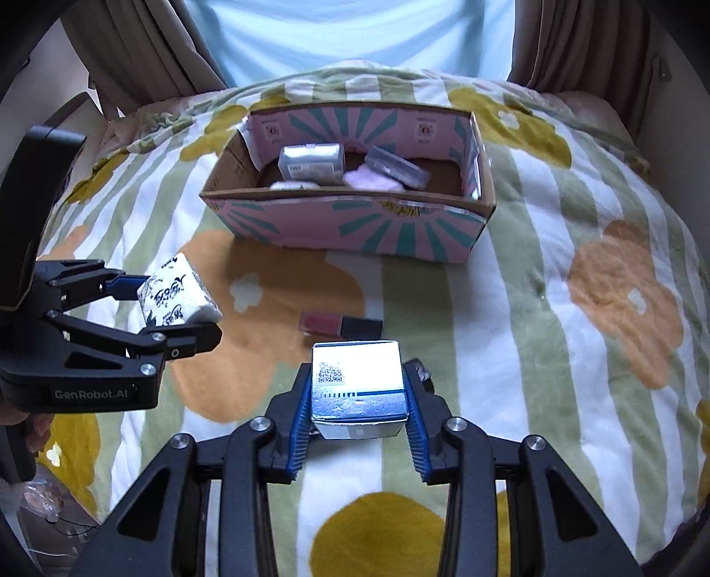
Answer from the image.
The spot at pixel 188,464 sits 5.4 centimeters from the camera.
From the viewpoint of this photo, the spot at pixel 261,439 is 7.0 centimeters away.
Relative to the camera, the spot at pixel 456,183 sits at a depth of 32.1 centimeters.
For the spot at pixel 224,303 versus the spot at pixel 276,521, the deeper object is the spot at pixel 224,303.
The spot at pixel 399,422 lies at roughly 9.0 centimeters from the camera.
